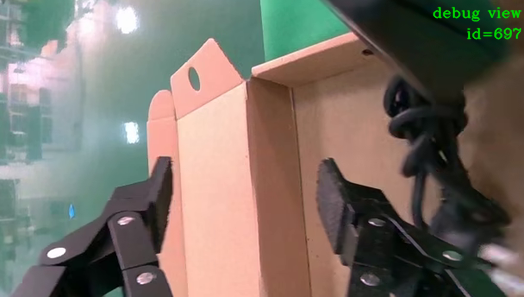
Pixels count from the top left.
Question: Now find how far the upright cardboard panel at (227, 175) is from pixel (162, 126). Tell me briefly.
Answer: It's about 0.162 m.

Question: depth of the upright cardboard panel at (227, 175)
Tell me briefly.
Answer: I'd estimate 0.346 m.

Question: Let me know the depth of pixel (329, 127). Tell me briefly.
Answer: 0.307 m, roughly.

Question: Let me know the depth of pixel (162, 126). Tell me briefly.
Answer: Somewhere near 0.467 m.

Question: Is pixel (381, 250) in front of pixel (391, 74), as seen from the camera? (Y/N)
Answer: Y

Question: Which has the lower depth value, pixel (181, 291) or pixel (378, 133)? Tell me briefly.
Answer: It's pixel (378, 133).

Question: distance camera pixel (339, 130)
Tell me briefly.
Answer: About 0.301 m.

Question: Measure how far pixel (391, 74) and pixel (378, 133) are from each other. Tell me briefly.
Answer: My estimate is 0.042 m.

